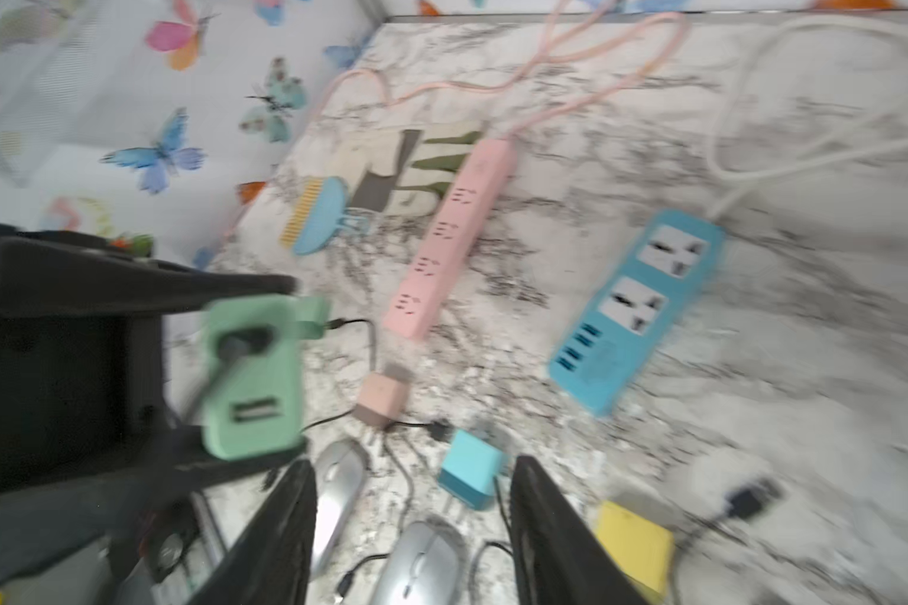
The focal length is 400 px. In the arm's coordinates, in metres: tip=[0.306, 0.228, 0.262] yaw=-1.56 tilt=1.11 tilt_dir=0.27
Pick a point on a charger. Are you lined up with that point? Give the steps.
Charger: at (252, 379)
Where the gripper would land if lowered straight down: (574, 521)
Offset right in the image: about -0.034 m
Offset up in the image: about 0.022 m
Image right, in the arm's axes = (cos(yaw), sin(yaw)) = (cos(-1.56), sin(-1.56)) = (0.011, -1.000)
Image up, in the arm's axes = (-sin(yaw), cos(yaw)) = (1.000, 0.011)
Move = offset right * image right + offset up * image up = -0.034 * (0.011, -1.000) + 0.022 * (1.000, 0.011) = (0.022, 0.034) m
New position = tip + move = (0.306, 0.228) + (0.022, 0.034) = (0.328, 0.262) m
Length of the move = sqrt(0.022^2 + 0.034^2) = 0.040 m
Lined up (within 0.02 m)? 0.040 >= 0.02, so no
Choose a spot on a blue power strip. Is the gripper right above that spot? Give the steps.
Blue power strip: at (636, 309)
Where the gripper would land if lowered straight down: (574, 521)
Offset right in the image: about 0.077 m
Offset up in the image: about 0.123 m
Image right, in the arm's axes = (cos(yaw), sin(yaw)) = (cos(-1.56), sin(-1.56)) = (0.011, -1.000)
Image up, in the arm's axes = (-sin(yaw), cos(yaw)) = (1.000, 0.011)
Move = offset right * image right + offset up * image up = 0.077 * (0.011, -1.000) + 0.123 * (1.000, 0.011) = (0.124, -0.076) m
New position = tip + move = (0.306, 0.228) + (0.124, -0.076) = (0.430, 0.152) m
Length of the move = sqrt(0.124^2 + (-0.076)^2) = 0.145 m
Lined up (within 0.02 m)? 0.145 >= 0.02, so no
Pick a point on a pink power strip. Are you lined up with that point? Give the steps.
Pink power strip: at (453, 235)
Where the gripper would land if lowered straight down: (574, 521)
Offset right in the image: about -0.061 m
Offset up in the image: about 0.237 m
Image right, in the arm's axes = (cos(yaw), sin(yaw)) = (cos(-1.56), sin(-1.56)) = (0.011, -1.000)
Image up, in the arm's axes = (-sin(yaw), cos(yaw)) = (1.000, 0.011)
Move = offset right * image right + offset up * image up = -0.061 * (0.011, -1.000) + 0.237 * (1.000, 0.011) = (0.236, 0.064) m
New position = tip + move = (0.306, 0.228) + (0.236, 0.064) = (0.542, 0.292) m
Length of the move = sqrt(0.236^2 + 0.064^2) = 0.245 m
Lined up (within 0.02 m)? 0.245 >= 0.02, so no
